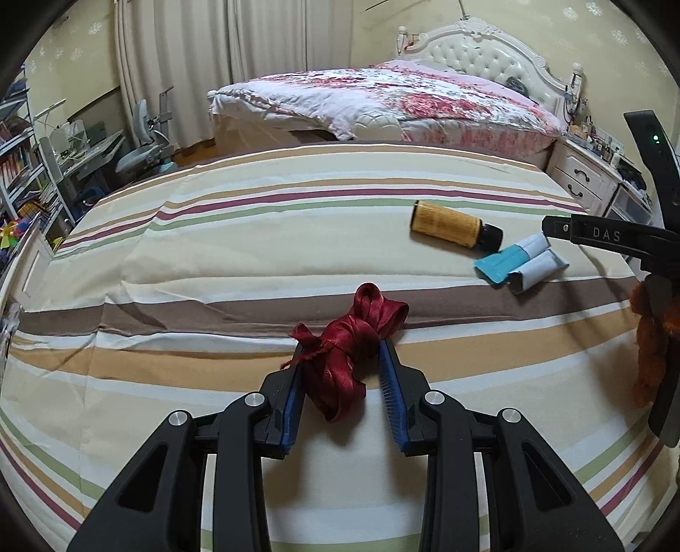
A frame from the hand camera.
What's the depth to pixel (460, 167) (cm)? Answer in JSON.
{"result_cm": 27.1}
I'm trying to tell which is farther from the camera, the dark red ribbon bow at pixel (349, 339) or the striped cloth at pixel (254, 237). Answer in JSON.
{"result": "striped cloth"}
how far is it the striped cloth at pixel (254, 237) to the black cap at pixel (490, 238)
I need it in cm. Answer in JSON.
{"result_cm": 17.5}
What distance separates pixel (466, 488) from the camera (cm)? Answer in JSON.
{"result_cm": 4.0}
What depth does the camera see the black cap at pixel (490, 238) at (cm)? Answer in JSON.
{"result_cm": 16.5}
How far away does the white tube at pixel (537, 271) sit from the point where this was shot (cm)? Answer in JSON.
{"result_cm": 14.8}
